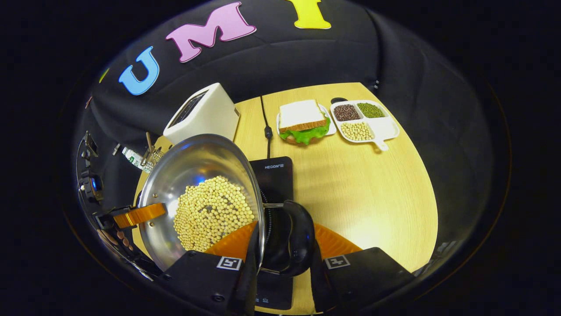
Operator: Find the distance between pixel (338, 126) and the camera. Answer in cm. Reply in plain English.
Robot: Pixel (338, 126) sits 29.2 cm from the camera.
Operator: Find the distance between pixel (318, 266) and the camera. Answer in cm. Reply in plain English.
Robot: Pixel (318, 266) sits 6.1 cm from the camera.
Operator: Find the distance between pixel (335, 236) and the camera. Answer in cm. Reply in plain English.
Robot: Pixel (335, 236) sits 9.7 cm from the camera.
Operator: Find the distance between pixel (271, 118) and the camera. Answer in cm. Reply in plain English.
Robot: Pixel (271, 118) sits 39.5 cm from the camera.
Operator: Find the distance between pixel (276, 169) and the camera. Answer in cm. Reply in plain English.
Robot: Pixel (276, 169) sits 24.2 cm from the camera.
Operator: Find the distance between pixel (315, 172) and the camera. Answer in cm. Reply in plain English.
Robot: Pixel (315, 172) sits 26.5 cm from the camera.
